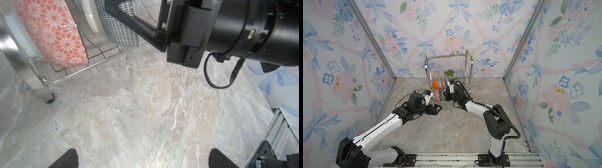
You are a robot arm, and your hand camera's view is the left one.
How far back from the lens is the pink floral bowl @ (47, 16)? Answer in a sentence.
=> The range from the camera to the pink floral bowl @ (47, 16) is 13.5 cm.
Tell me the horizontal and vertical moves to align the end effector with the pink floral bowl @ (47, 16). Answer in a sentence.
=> The end effector points straight at the pink floral bowl @ (47, 16) after shifting 9.4 cm to the left and 7.8 cm up.
